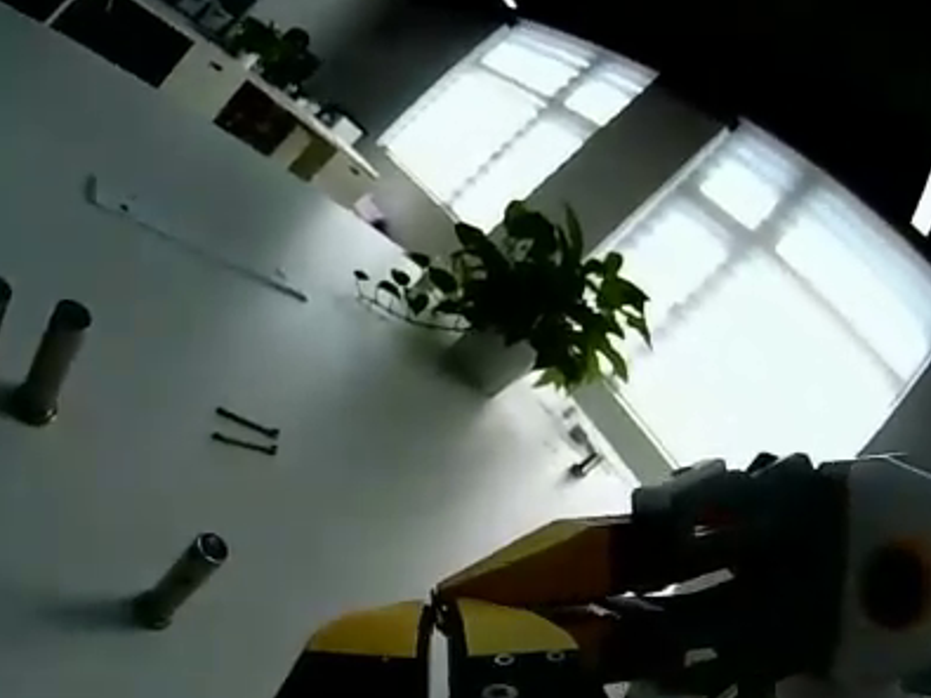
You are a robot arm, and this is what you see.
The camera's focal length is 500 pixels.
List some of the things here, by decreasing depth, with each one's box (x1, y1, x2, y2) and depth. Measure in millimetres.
white cabinet: [311, 151, 375, 208], 3136 mm
green potted plant: [226, 17, 321, 90], 3016 mm
white cabinet: [160, 40, 247, 120], 2165 mm
green potted plant: [356, 203, 651, 394], 830 mm
metal cylinder: [12, 299, 92, 427], 185 mm
metal cylinder: [132, 533, 229, 630], 173 mm

